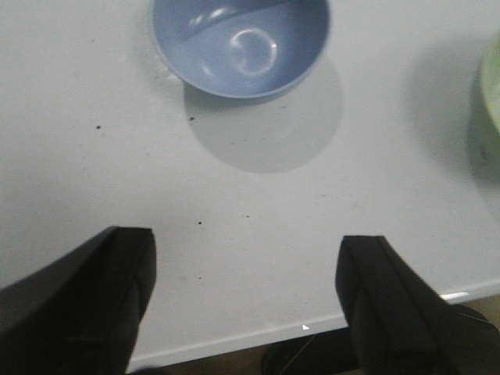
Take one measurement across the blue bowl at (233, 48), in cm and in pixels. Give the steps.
Physical size ≈ 12.0 cm
Edges: (158, 49), (323, 49)
Size in pixels = 323 − 158 = 165 px
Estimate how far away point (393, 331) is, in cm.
7.6
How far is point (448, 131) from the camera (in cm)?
31.5
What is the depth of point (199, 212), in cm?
30.6
